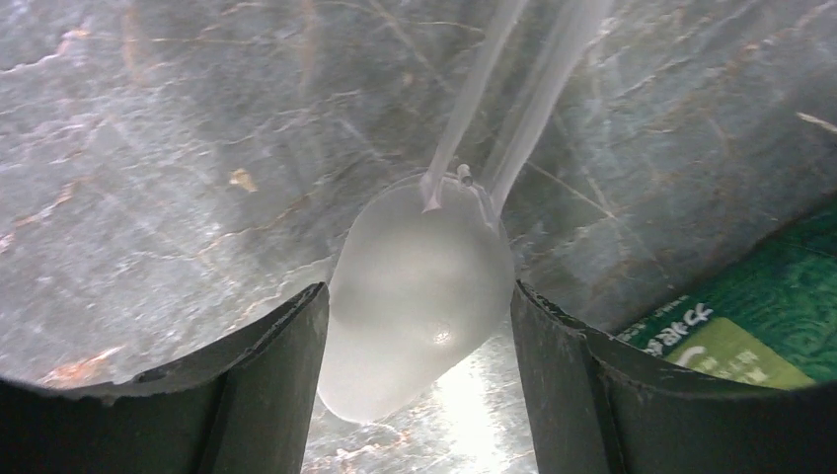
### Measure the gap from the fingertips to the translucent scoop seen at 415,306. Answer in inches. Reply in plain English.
The straight-line distance between the gripper tips and the translucent scoop seen at 415,306 is 0.4 inches.

